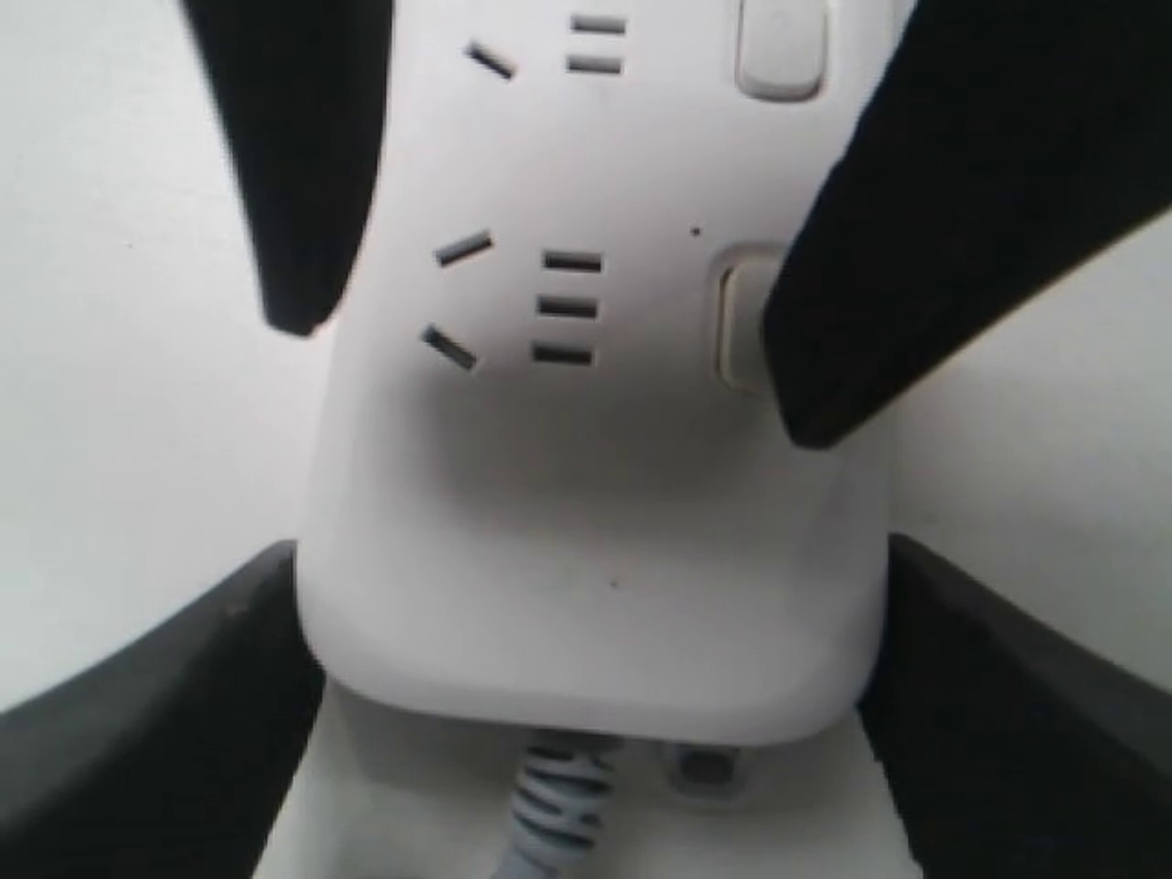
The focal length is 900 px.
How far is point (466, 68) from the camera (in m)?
0.127
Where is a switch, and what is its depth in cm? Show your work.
Location: (782, 32)
Endpoints: (740, 50), (824, 50)
Apparent size = 824 − 740 = 84 px
Real size ≈ 1.2 cm
Depth = focal length × real size ÷ apparent size = 900 × 1.2 ÷ 84 = 12.9 cm
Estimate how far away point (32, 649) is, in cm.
13.3
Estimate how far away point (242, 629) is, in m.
0.094
